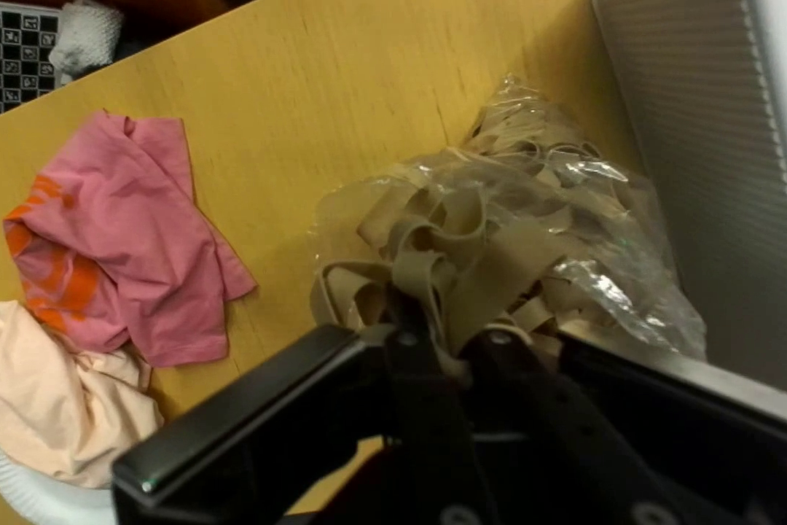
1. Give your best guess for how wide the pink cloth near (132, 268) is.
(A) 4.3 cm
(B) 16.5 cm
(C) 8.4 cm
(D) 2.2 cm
(B) 16.5 cm
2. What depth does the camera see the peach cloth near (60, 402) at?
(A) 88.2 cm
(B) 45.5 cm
(B) 45.5 cm
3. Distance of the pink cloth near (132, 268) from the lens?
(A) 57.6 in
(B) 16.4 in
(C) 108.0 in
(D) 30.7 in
(B) 16.4 in
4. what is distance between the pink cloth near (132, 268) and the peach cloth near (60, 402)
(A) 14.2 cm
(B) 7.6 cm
(A) 14.2 cm
